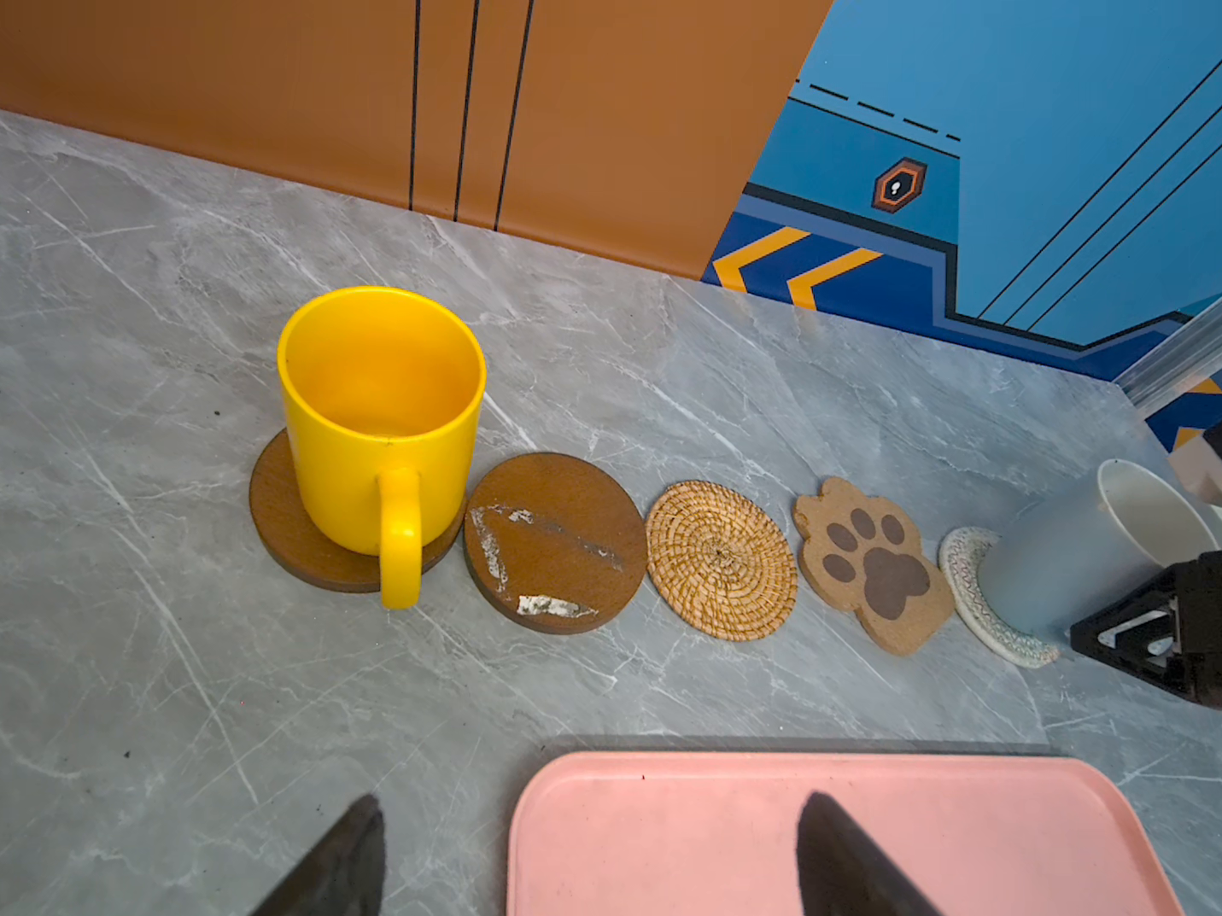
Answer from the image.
would the dark brown disc coaster near x=555, y=545 be more than 60 millimeters across
(1) Yes
(2) No
(1)
checking depth order, the dark brown disc coaster near x=555, y=545 or the white coaster near x=965, y=545 nearer the camera?
(1) the dark brown disc coaster
(2) the white coaster
(1)
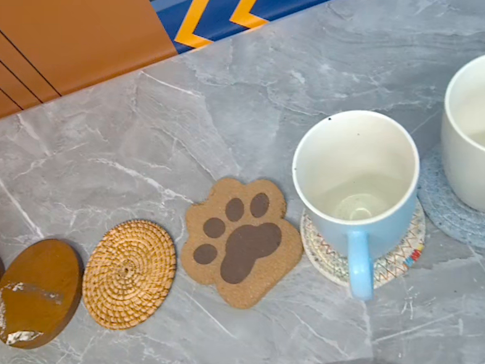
would the dark brown coaster near x=245, y=246 be more than 240 millimeters across
(1) No
(2) Yes
(1)
checking depth order, the dark brown coaster near x=245, y=246 or the handle near x=360, y=243 nearer the camera?
(1) the handle
(2) the dark brown coaster
(1)
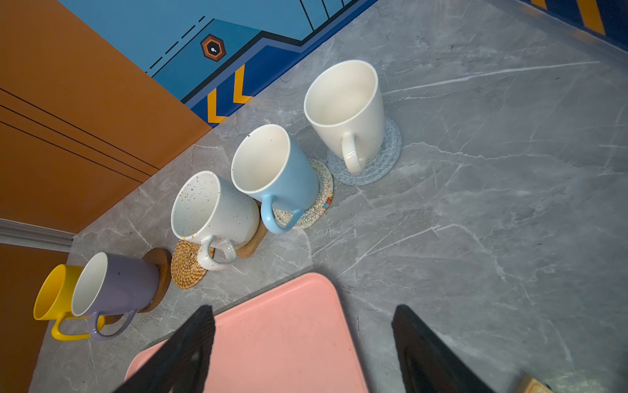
would the light-blue cup near x=258, y=174 be more than 100 millimeters across
(1) No
(2) Yes
(1)
